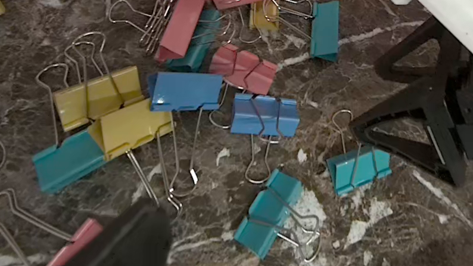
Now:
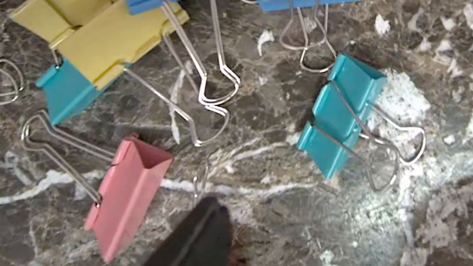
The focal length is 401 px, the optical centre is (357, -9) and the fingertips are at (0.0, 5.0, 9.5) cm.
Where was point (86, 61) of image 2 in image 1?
[108, 136]
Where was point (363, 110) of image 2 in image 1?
[287, 209]
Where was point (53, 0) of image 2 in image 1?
[88, 93]
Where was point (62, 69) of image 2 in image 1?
[63, 148]
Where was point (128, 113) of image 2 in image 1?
[94, 200]
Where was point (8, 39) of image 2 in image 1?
[6, 122]
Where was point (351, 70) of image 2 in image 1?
[283, 179]
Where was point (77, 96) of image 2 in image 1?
[76, 168]
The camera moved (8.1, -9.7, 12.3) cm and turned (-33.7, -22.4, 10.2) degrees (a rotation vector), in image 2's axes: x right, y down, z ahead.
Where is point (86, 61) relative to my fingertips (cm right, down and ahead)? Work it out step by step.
Match in image 1: (108, 136)
Lens distortion: small
Without the rotation = (108, 136) rotated by (33.7, 22.4, -10.2) degrees = (303, -90)
Parallax in x = 303 - 86 = 217 px
Pixels from centre = 303 - 357 = -54 px
Depth = (focal length * move right - pixels from centre * move ahead) / parallax = (401 * 8.1 - (-54) * 12.3) / 217 = (3248.1 - (-664.2)) / 217 = 3912.3 / 217 = 18.0 cm
Right of the camera ≈ -12.2 cm
Down from the camera ≈ 2.9 cm
From the fingertips = (right, down, depth) - fingertips = (-12.2, 2.9, 18.0) - (0.0, 5.0, 9.5) = (-12.2, -2.1, 8.5) cm
Would the fingertips close on that exact spot? no
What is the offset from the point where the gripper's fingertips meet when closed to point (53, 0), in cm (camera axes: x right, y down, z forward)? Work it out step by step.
Match in image 1: (88, 93)
Lens distortion: small
Without the rotation = (88, 93) rotated by (33.7, 22.4, -10.2) degrees = (276, -122)
Parallax in x = 276 - 53 = 223 px
Pixels from centre = 276 - 357 = -81 px
Depth = (focal length * move right - pixels from centre * move ahead) / parallax = (401 * 8.1 - (-81) * 12.3) / 223 = (3248.1 - (-996.3)) / 223 = 4244.4 / 223 = 19.0 cm
Right of the camera = (x - centre x) * depth / focal length = (53 - 357) * 19.0 / 401 = -14.4 cm
Down from the camera = (y - centre y) * depth / focal length = (0 - (-9)) * 19.0 / 401 = 0.4 cm
From the fingertips = (right, down, depth) - fingertips = (-14.4, 0.4, 19.0) - (0.0, 5.0, 9.5) = (-14.4, -4.6, 9.5) cm
Would the fingertips close on that exact spot? no
